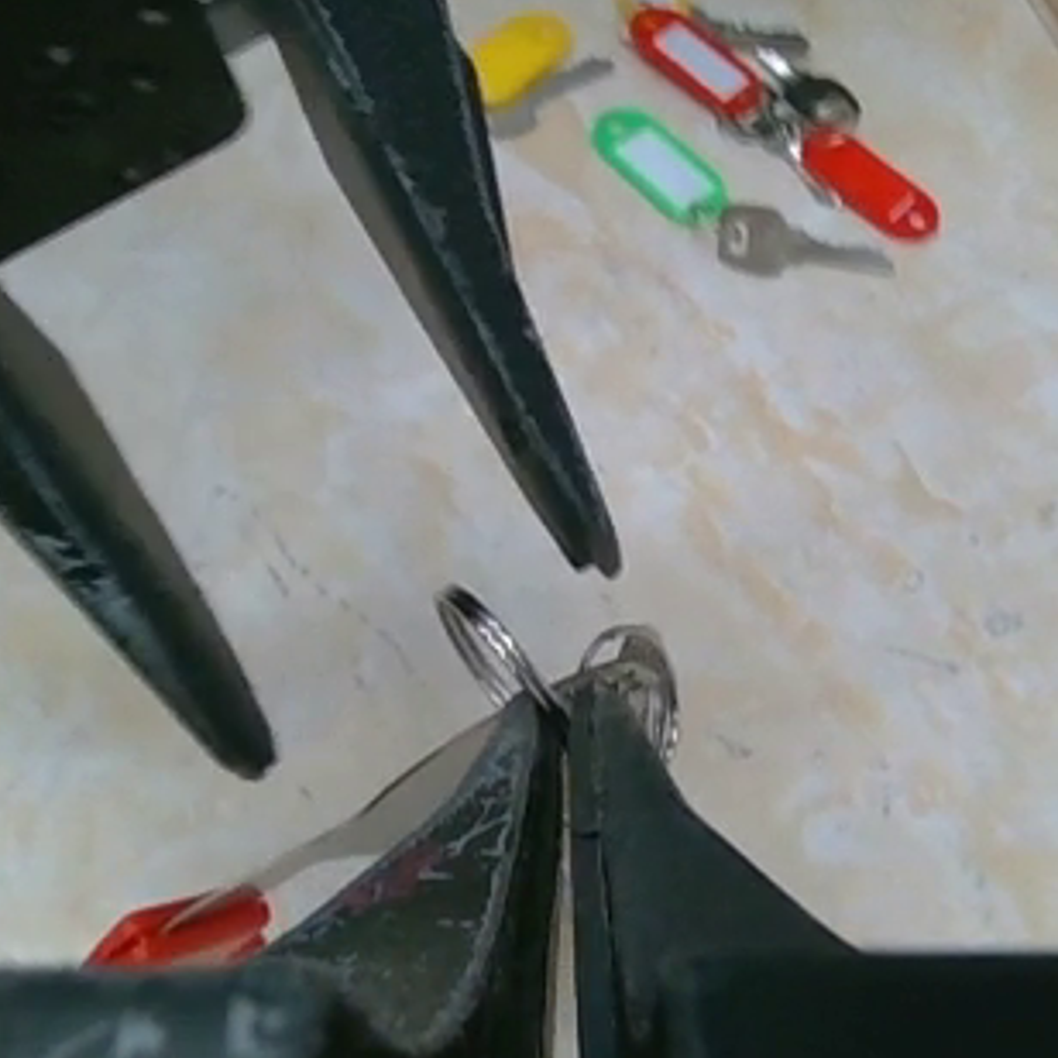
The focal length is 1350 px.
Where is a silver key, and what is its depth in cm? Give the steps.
Pixel: (760, 242)
Edges: (715, 226), (859, 274)
Size in pixels = √((859 - 715)² + (274 - 226)²) = 152 px
Physical size ≈ 4.4 cm
Depth = focal length · physical size / size in pixels = 1350 · 4.4 / 152 = 39.1 cm
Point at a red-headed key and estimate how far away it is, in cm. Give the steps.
Pixel: (860, 180)
Edges: (804, 136), (929, 233)
Size in pixels = √((929 - 804)² + (233 - 136)²) = 158 px
Physical size ≈ 4.8 cm
Depth = focal length · physical size / size in pixels = 1350 · 4.8 / 158 = 41.0 cm
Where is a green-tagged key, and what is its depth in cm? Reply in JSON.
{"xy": [668, 173], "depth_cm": 39.8}
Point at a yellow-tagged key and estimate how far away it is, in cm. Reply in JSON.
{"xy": [523, 46], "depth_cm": 41.2}
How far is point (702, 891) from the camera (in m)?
0.089
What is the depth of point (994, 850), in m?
0.316
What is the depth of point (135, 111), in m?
0.165
